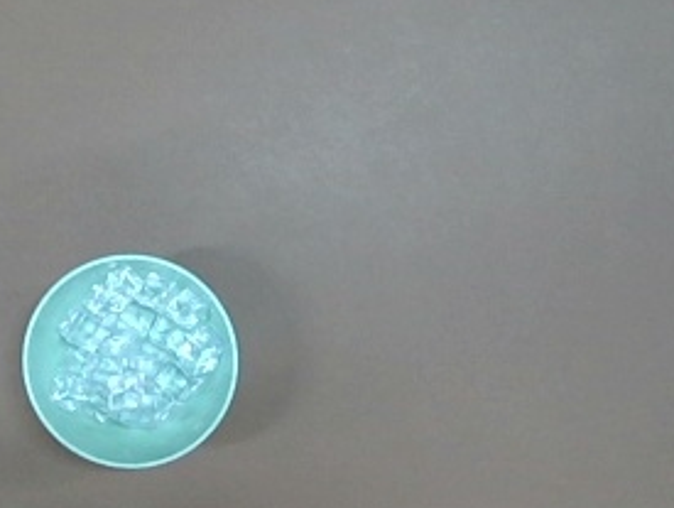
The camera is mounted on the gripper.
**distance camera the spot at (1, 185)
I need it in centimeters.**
about 62.4 centimetres

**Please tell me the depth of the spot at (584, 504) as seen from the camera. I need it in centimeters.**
about 66.0 centimetres

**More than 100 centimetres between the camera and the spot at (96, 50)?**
no

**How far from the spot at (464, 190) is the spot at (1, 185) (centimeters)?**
about 31.0 centimetres

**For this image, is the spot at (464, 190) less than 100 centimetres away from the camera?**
yes

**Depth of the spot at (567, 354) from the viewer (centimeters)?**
about 65.8 centimetres

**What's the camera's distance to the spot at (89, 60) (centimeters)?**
about 63.0 centimetres

